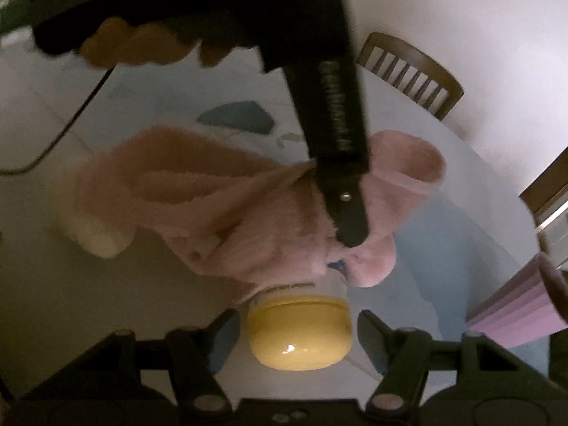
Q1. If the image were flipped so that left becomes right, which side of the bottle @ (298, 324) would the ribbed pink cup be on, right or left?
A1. Left.

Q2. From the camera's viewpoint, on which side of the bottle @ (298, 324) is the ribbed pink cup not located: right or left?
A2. Left.

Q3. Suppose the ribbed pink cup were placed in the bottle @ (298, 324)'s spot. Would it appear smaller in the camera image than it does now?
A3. No.

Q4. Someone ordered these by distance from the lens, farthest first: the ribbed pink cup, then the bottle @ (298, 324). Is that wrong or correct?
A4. Correct.

